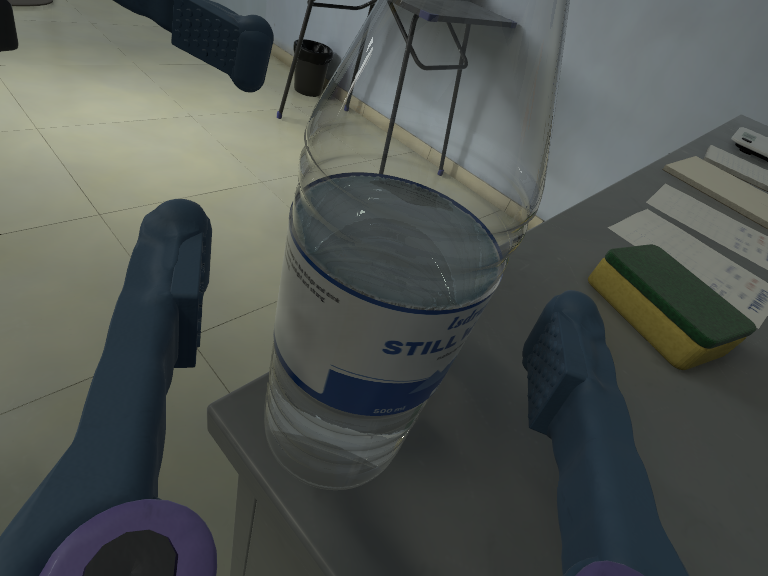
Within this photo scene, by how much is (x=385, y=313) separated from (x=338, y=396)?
1.55 inches

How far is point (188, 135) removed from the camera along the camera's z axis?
1.914m

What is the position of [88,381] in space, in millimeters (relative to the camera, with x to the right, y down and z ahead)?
(-682, 216, 1008)

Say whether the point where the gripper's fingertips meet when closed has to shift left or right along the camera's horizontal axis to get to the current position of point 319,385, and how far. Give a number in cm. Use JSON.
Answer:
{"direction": "left", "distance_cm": 1.9}

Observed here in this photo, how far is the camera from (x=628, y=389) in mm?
271

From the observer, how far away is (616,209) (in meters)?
0.474

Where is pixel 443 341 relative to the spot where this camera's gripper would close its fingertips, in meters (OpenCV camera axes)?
(0.017, 0.015, -0.016)

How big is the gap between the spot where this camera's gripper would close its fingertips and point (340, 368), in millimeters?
29

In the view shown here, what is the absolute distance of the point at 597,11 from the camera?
1.619 metres

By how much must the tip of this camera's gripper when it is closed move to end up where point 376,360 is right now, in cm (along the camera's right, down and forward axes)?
(-0.1, 2.1, -1.6)

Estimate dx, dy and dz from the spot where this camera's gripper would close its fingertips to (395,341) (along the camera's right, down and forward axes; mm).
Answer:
(4, 15, -22)

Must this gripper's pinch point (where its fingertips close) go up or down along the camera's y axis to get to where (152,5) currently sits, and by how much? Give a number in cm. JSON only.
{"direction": "up", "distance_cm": 12.1}

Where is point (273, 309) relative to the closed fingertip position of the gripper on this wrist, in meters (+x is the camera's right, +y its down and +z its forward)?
(-0.331, 0.065, 1.176)

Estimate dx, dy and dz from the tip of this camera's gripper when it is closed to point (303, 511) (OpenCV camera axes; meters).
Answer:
(-0.031, 0.089, 0.036)

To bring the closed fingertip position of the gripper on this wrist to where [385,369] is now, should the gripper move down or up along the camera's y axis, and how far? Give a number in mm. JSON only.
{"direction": "down", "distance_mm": 24}

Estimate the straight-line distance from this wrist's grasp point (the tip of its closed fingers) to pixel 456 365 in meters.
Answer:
0.129

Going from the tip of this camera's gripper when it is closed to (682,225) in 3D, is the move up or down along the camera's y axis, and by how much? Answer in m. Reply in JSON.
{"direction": "up", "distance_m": 0.069}

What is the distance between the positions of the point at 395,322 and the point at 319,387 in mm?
40

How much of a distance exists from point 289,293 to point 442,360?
4.9 cm

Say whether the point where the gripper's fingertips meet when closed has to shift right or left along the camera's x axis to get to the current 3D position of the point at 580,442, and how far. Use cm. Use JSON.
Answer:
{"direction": "right", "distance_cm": 4.4}
